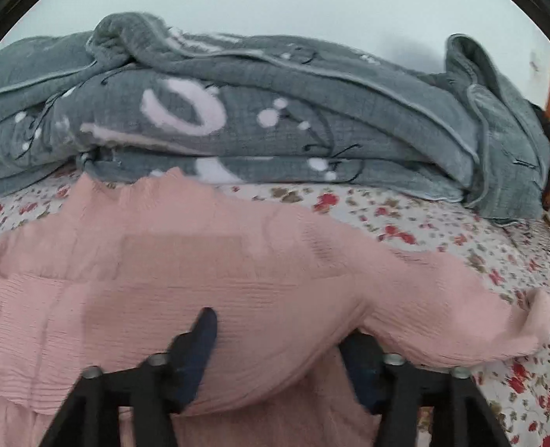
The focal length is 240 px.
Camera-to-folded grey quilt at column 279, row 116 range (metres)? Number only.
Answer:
0.245
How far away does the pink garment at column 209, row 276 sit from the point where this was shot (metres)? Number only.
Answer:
0.152
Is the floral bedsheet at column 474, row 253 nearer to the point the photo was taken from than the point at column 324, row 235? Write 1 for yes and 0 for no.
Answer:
0
